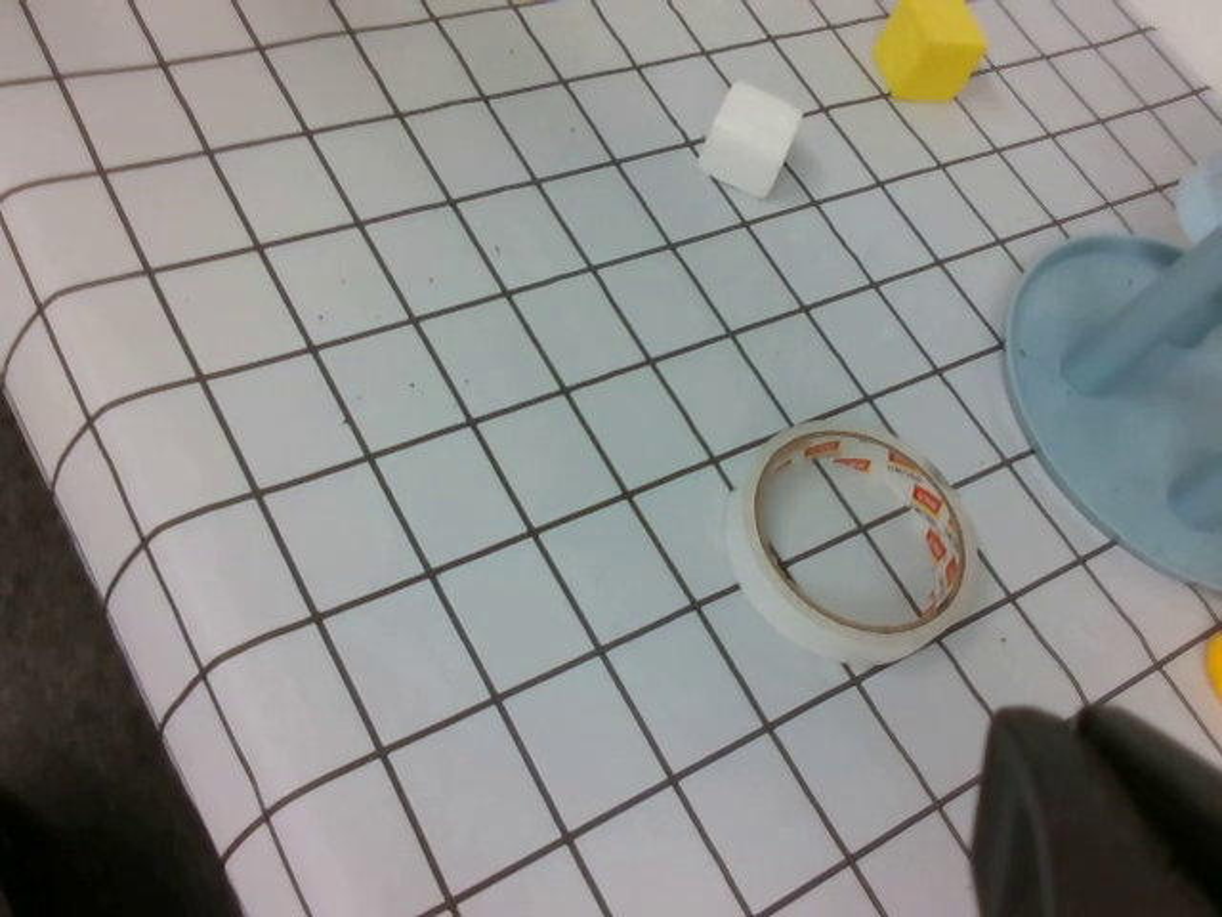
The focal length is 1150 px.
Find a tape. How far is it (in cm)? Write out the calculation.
Pixel: (854, 541)
Edges: (768, 442), (929, 643)
Span in pixels = √((929 − 768)² + (643 − 442)²) = 258 px
True span ≈ 9.4 cm
Distance = focal length × true span / span in pixels = 1150 × 9.4 / 258 = 41.9 cm
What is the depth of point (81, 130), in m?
0.441
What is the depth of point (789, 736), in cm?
39.8
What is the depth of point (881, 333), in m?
0.501
